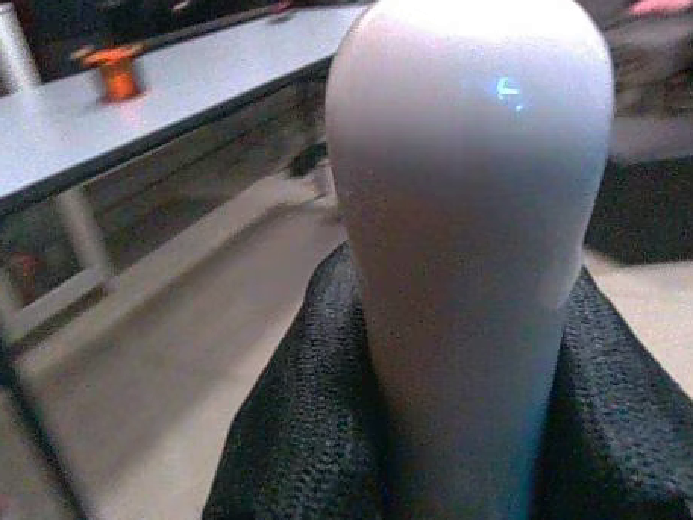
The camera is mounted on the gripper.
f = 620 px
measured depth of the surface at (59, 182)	0.768 meters
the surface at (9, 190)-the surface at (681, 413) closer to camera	the surface at (681, 413)
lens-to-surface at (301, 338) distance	0.068 meters
